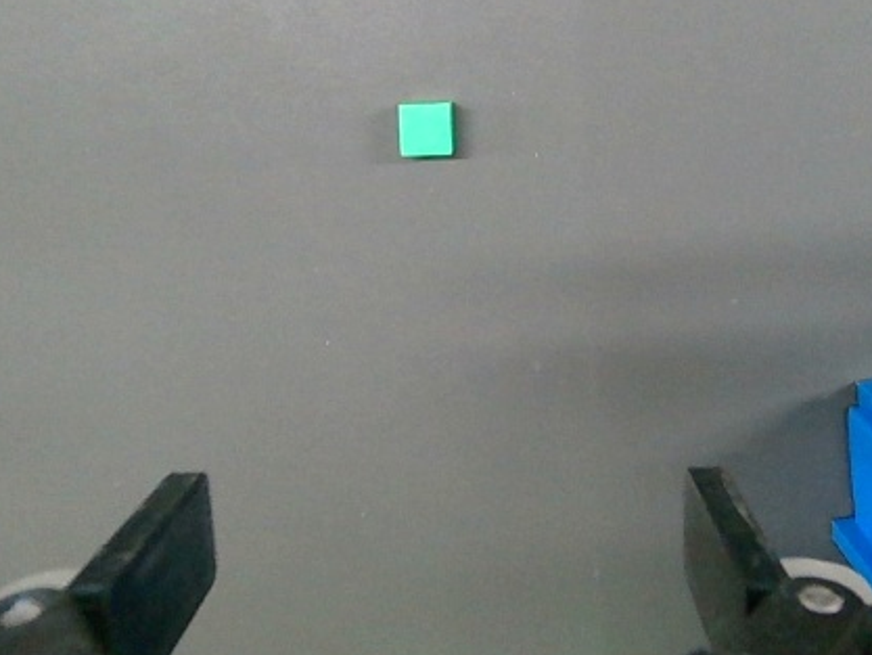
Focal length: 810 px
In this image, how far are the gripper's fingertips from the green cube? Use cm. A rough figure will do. roughly 41 cm
